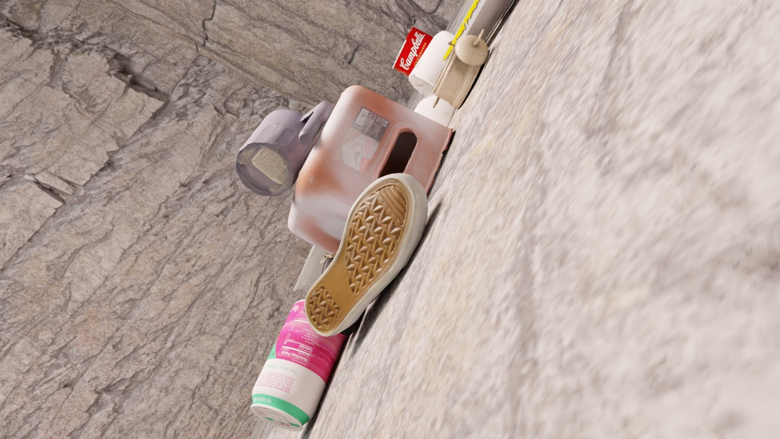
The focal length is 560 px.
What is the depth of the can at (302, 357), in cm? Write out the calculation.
Opposite edges: (304, 300), (251, 411)
Actual size ≈ 17.0 cm
Size in the image = √((304 - 251)² + (411 - 300)²) = 123 px
Distance = focal length · actual size / size in the image = 560 · 17.0 / 123 = 77.4 cm
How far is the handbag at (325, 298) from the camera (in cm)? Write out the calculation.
Opposite edges: (339, 250), (338, 333)
Actual size ≈ 11.3 cm
Size in the image = √((339 - 338)² + (333 - 250)²) = 83 px
Distance = focal length · actual size / size in the image = 560 · 11.3 / 83 = 76.2 cm
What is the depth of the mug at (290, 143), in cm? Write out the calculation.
Opposite edges: (322, 101), (271, 196)
Actual size ≈ 14.2 cm
Size in the image = √((322 - 271)² + (196 - 101)²) = 108 px
Distance = focal length · actual size / size in the image = 560 · 14.2 / 108 = 73.6 cm
